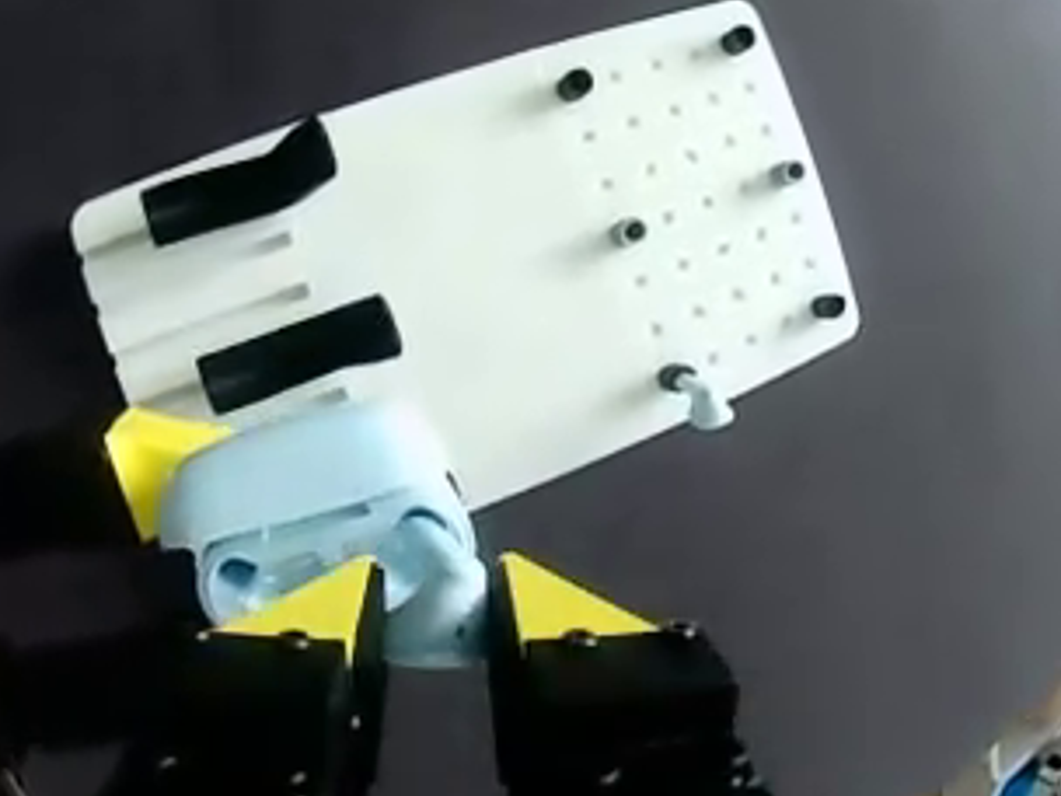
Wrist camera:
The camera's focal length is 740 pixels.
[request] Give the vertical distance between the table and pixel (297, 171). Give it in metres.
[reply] 0.037
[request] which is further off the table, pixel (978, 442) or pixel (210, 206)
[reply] pixel (210, 206)
